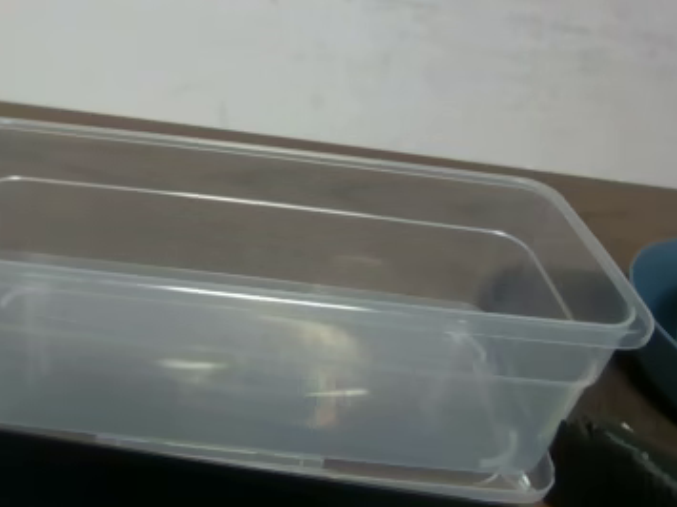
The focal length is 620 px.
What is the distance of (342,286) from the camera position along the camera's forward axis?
397 millimetres

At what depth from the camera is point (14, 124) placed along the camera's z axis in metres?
0.320

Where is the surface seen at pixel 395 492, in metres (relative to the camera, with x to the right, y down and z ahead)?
(0.021, 0.092, 0.247)

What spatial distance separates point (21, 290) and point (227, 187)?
5.90 inches

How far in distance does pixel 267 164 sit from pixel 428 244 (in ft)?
0.347

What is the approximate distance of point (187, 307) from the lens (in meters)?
0.236

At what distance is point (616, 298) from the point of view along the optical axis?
0.274 meters

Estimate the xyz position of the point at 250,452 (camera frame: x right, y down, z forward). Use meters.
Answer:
(-0.042, 0.093, 0.290)

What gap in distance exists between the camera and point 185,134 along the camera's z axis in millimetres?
566

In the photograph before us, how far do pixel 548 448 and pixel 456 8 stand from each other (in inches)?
15.29

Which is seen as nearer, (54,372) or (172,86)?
(54,372)

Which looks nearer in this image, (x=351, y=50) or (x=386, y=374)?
(x=386, y=374)

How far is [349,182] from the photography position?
357mm

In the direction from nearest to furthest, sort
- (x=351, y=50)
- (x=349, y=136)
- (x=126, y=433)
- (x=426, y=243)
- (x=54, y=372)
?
(x=54, y=372) < (x=126, y=433) < (x=426, y=243) < (x=351, y=50) < (x=349, y=136)

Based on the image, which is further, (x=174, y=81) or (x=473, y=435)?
(x=174, y=81)

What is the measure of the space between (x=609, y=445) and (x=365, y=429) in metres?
0.204

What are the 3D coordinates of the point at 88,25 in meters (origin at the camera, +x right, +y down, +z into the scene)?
(-0.224, -0.205, 0.525)

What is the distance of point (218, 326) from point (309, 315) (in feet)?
0.122

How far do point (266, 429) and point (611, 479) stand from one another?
21.2cm

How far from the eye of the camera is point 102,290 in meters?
0.226

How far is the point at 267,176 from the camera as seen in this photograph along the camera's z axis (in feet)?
1.156

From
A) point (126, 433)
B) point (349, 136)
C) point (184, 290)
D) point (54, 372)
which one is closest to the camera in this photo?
point (184, 290)

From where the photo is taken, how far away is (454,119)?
0.603m
